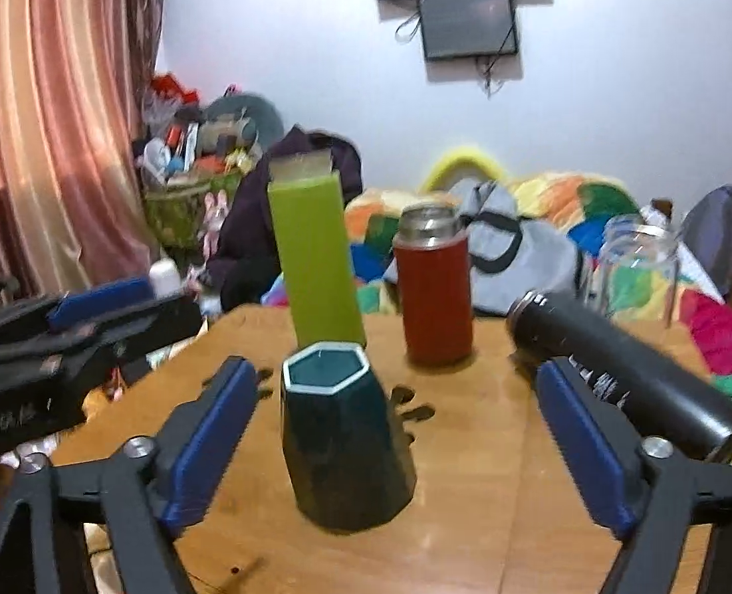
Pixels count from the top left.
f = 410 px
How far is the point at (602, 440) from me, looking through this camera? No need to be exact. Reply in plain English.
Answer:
The point at (602, 440) has a depth from the camera of 72 millimetres.
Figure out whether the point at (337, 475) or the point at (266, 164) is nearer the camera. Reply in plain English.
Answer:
Between the point at (266, 164) and the point at (337, 475), the lens is nearest to the point at (337, 475).
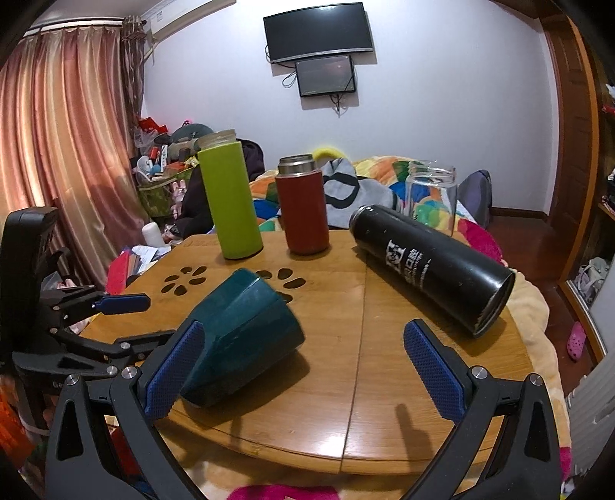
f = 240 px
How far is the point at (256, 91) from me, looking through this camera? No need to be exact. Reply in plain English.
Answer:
The point at (256, 91) has a depth from the camera of 1509 millimetres.
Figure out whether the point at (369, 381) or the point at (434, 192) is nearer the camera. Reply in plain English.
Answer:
Between the point at (434, 192) and the point at (369, 381), the lens is nearest to the point at (369, 381).
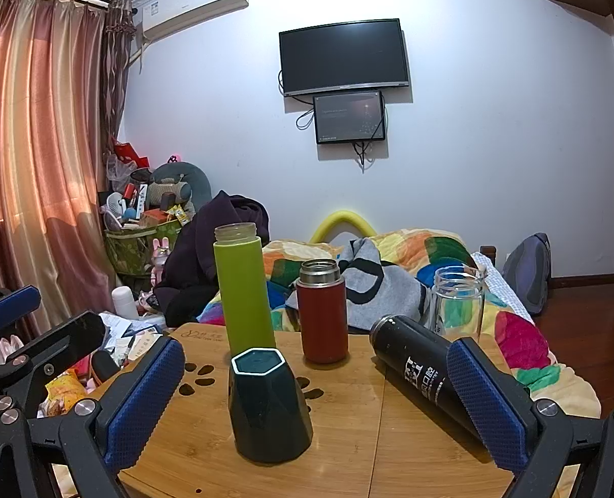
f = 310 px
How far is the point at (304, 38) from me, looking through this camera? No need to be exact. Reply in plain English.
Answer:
The point at (304, 38) has a depth from the camera of 1597 millimetres.
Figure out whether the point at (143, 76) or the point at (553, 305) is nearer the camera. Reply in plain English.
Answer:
Between the point at (553, 305) and the point at (143, 76), the lens is nearest to the point at (553, 305).
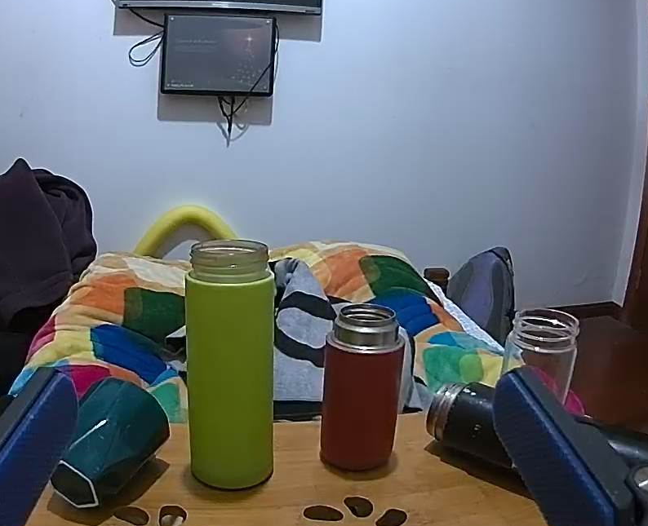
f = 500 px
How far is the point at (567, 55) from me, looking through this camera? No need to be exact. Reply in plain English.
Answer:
The point at (567, 55) has a depth from the camera of 2005 millimetres.
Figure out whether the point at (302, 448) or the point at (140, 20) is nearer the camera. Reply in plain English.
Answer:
Between the point at (140, 20) and the point at (302, 448), the lens is nearest to the point at (302, 448).
